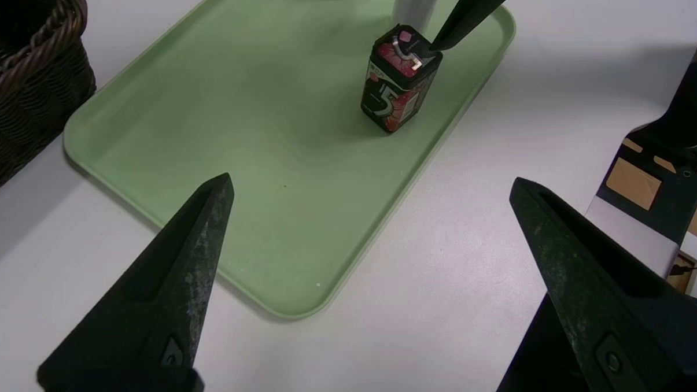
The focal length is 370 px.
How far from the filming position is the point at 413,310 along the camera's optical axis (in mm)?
293

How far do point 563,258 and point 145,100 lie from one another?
13.90 inches

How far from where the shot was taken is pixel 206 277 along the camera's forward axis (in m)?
0.096

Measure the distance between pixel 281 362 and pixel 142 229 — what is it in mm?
154

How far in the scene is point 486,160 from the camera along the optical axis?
343 millimetres

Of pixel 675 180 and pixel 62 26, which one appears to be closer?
pixel 62 26

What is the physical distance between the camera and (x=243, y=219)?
305 mm

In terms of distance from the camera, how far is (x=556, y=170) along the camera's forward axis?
0.345m

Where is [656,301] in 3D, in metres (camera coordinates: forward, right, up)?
(0.074, 0.061, -0.021)

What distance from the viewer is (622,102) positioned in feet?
1.237

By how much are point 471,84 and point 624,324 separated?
32.9cm

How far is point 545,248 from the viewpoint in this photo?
104 mm

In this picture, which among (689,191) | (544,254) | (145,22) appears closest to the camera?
(544,254)

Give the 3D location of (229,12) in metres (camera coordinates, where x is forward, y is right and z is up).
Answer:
(0.374, -0.120, 0.185)

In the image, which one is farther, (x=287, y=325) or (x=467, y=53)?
(x=467, y=53)

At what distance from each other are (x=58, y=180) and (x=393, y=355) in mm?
310

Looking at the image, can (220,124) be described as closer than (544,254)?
No

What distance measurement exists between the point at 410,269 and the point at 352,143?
0.121 metres

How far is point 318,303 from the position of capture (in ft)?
0.946

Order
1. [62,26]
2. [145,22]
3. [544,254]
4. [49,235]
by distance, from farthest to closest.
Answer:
[145,22]
[49,235]
[62,26]
[544,254]

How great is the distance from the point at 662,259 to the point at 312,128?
422 mm

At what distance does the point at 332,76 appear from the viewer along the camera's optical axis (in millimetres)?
358

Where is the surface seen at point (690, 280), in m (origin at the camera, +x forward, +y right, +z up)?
(0.992, 0.906, -0.224)
